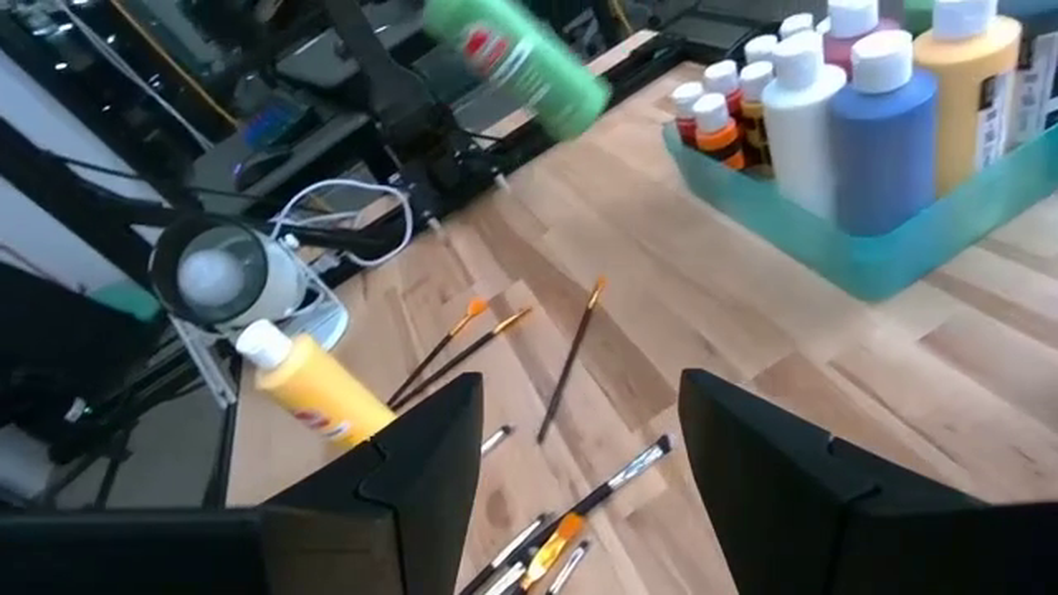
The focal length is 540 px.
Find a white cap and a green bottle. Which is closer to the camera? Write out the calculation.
White cap: at (883, 52), depth: about 27.5 cm
Green bottle: at (513, 48), depth: about 24.4 cm
Comparison: 24.4 < 27.5
Closer to the camera: green bottle
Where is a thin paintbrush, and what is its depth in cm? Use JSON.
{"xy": [600, 283], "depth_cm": 50.1}
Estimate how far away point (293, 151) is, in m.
1.053
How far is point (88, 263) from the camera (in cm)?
302.3
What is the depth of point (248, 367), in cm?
68.0
